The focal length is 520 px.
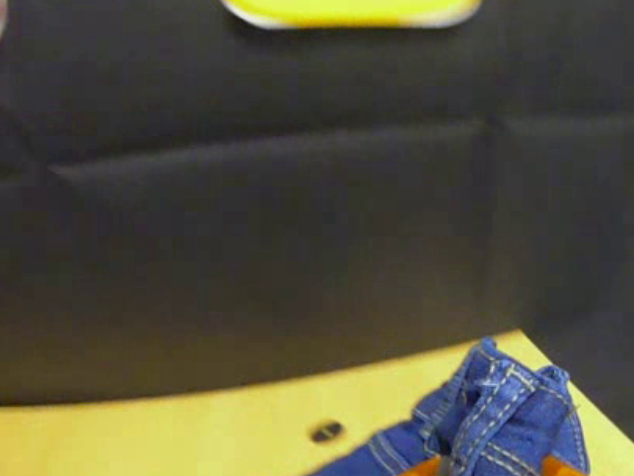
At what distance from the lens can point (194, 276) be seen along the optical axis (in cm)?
35.1

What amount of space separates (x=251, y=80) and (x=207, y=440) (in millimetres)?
299

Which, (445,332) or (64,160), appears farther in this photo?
(445,332)

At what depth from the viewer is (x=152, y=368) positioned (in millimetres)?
383

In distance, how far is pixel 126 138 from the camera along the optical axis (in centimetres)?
30.4

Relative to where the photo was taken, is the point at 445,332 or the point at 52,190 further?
the point at 445,332

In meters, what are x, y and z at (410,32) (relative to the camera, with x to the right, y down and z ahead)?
(0.053, -0.151, 0.295)

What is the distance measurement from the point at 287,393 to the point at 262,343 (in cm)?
5.9

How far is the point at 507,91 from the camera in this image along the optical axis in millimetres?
320

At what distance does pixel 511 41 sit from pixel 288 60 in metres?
0.155

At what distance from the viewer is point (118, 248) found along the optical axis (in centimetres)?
33.3

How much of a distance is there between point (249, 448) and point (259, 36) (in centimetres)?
32.3

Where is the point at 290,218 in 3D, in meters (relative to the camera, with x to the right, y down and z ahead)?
(-0.019, -0.015, 0.343)

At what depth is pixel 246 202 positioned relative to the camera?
33.3 centimetres

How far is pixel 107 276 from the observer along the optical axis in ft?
1.116

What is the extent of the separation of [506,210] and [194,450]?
32.5 centimetres

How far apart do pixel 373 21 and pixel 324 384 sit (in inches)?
12.51

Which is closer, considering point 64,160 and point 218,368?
point 64,160

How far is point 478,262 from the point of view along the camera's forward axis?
373 millimetres

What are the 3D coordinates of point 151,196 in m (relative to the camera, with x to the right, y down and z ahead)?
(-0.113, -0.030, 0.322)

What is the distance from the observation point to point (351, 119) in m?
0.318
